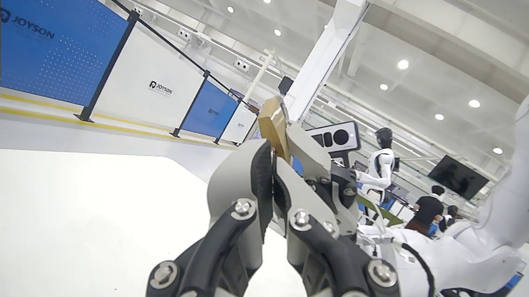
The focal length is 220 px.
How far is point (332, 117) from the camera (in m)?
5.717
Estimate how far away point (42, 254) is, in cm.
23.3
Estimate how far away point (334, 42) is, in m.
3.431
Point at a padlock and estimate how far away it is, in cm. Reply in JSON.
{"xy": [274, 128], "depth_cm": 13.7}
